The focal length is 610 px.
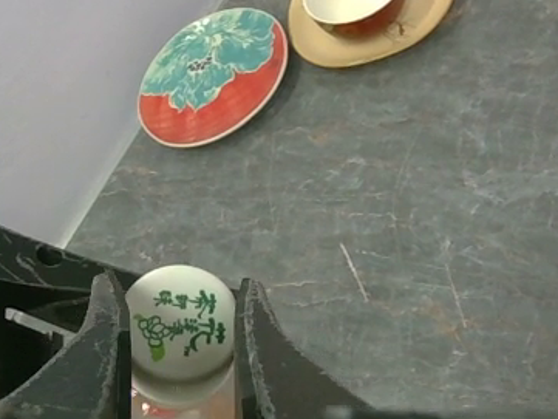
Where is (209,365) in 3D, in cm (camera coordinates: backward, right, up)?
(-13.6, -1.6, -3.5)

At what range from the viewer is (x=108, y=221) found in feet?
2.499

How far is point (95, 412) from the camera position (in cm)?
7.2

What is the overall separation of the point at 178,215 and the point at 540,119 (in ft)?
1.292

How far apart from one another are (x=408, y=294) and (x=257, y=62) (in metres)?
0.358

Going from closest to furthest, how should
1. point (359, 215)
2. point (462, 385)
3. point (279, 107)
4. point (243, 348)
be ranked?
point (243, 348), point (462, 385), point (359, 215), point (279, 107)

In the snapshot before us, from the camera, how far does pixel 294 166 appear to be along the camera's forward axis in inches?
27.03

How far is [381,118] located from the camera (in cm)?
67.0

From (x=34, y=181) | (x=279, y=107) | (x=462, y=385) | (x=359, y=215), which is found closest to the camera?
(x=462, y=385)

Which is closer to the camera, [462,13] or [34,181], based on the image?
[462,13]

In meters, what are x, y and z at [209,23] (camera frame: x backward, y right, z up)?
(-0.830, -0.097, 0.257)

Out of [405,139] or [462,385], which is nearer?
[462,385]

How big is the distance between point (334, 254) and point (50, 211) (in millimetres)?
430

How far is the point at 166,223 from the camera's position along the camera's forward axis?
0.722m

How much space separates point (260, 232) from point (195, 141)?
157 millimetres

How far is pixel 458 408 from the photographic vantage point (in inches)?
20.10

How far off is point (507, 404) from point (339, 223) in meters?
0.225

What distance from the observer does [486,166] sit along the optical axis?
59.9 centimetres

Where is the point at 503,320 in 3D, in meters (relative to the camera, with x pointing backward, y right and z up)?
(-0.529, 0.184, -0.093)

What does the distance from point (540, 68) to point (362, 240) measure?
9.48 inches

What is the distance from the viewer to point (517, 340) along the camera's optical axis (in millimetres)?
518

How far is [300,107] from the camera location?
2.368ft

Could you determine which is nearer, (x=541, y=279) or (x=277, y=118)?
(x=541, y=279)
